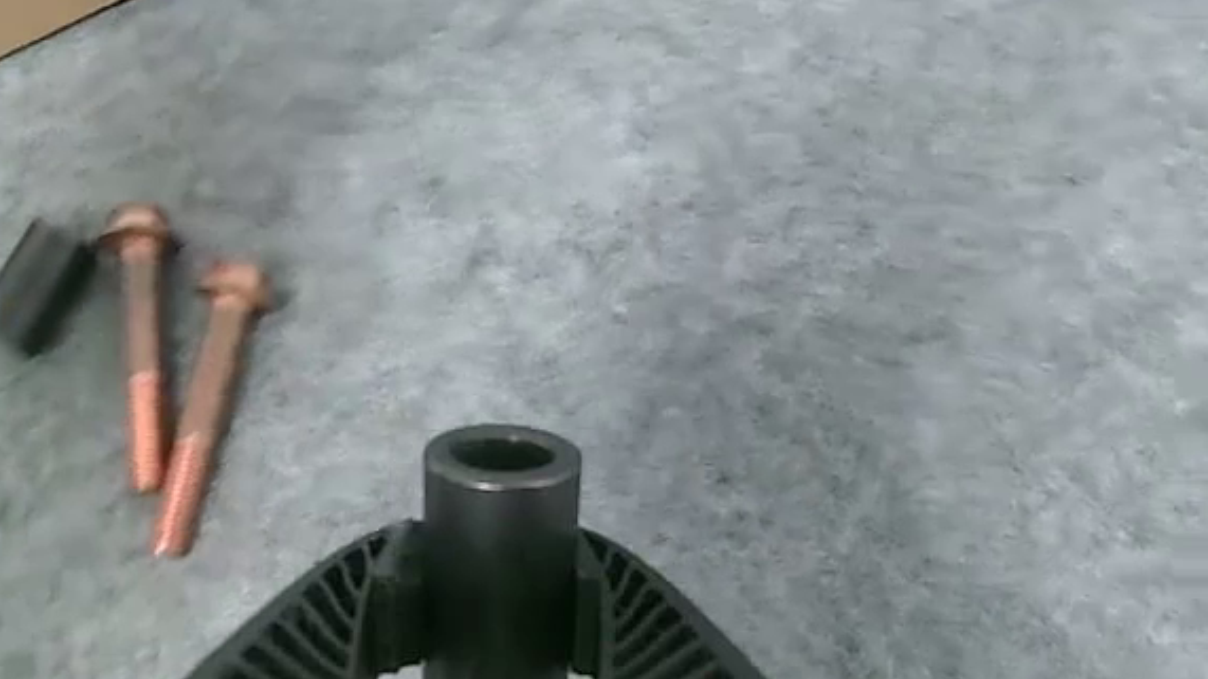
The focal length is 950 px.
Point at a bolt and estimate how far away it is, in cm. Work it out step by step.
Location: (238, 284)
Edges: (185, 554), (240, 263)
Size in the image = √((240 - 185)² + (554 - 263)²) = 296 px
Actual size ≈ 7.3 cm
Depth = focal length × actual size / size in the image = 950 × 7.3 / 296 = 23.4 cm
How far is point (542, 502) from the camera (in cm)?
11.6
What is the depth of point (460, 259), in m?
0.25
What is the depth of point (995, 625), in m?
0.21
